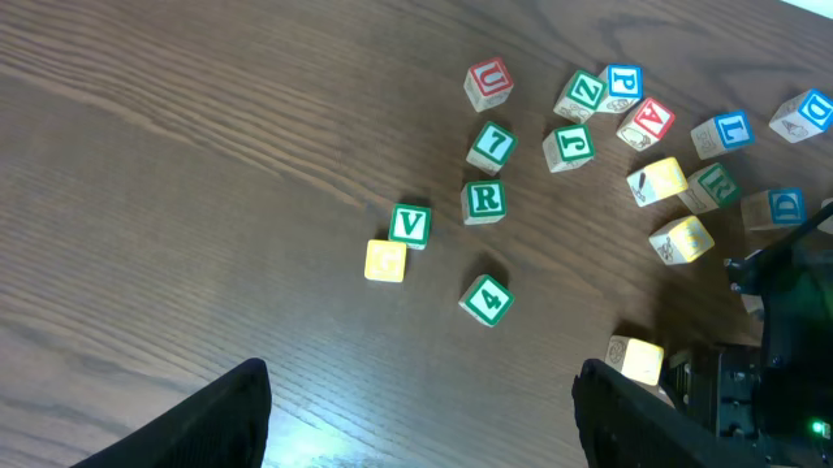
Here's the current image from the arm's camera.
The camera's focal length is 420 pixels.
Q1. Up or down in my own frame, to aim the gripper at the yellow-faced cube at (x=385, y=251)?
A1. Move the gripper down.

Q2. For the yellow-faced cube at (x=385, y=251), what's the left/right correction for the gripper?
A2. Roughly 2.6 centimeters left.

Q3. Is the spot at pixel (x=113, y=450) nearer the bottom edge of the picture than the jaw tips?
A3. Yes.

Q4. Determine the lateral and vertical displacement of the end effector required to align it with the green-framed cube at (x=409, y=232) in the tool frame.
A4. Shift 0.8 centimeters left and 7.4 centimeters down.

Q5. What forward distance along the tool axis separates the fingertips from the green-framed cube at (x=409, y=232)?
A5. 23.1 centimeters or so.

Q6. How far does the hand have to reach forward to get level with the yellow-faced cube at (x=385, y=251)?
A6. Approximately 22.1 centimeters.

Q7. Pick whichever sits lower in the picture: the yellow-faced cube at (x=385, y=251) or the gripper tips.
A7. In the picture, the gripper tips appear lower than the yellow-faced cube at (x=385, y=251).

